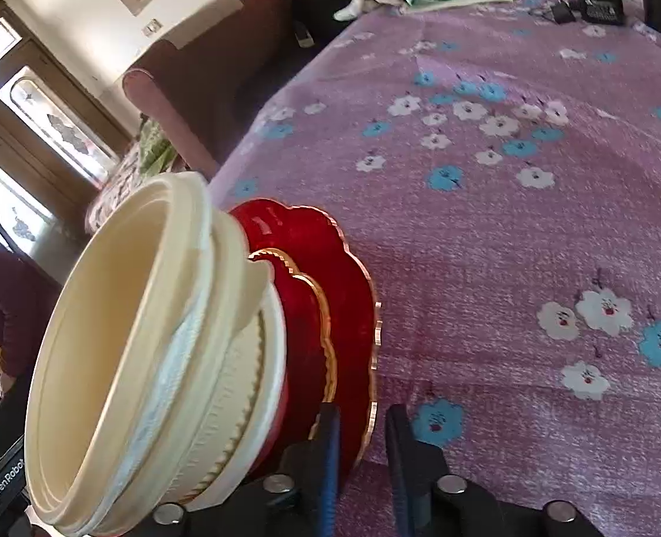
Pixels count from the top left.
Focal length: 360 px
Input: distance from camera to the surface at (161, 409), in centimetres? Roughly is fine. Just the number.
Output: 7
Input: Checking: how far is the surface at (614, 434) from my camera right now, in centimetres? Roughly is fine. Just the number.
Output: 9
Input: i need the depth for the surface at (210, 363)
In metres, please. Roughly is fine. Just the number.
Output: 0.08
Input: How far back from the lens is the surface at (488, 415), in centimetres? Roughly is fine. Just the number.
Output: 12
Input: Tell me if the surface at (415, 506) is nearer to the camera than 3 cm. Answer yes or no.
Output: No
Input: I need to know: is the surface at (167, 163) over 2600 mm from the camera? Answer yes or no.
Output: No
